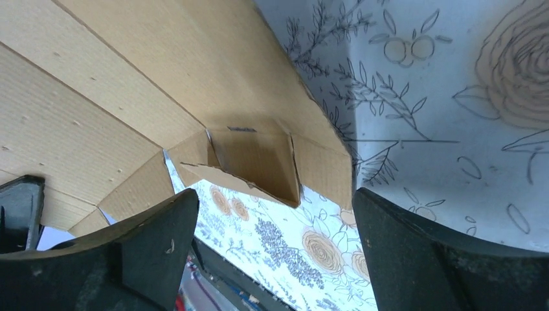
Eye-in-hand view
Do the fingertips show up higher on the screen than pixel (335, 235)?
yes
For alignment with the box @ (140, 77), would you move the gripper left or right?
left
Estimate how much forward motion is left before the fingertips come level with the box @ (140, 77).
about 0.081 m
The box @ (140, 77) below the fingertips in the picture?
no
